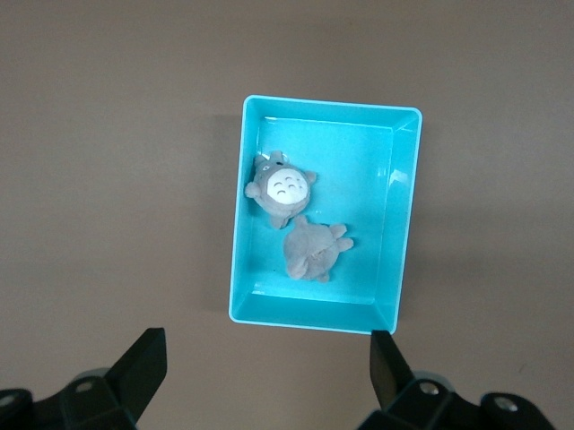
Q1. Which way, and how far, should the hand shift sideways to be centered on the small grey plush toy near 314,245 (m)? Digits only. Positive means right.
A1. +0.046

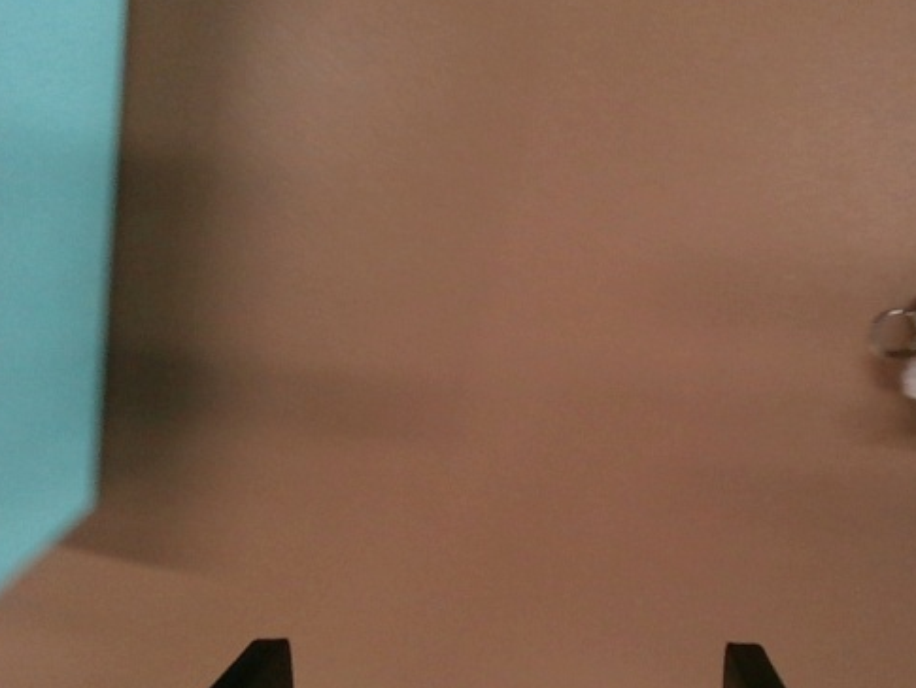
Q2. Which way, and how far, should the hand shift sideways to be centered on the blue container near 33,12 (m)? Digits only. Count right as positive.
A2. -0.168

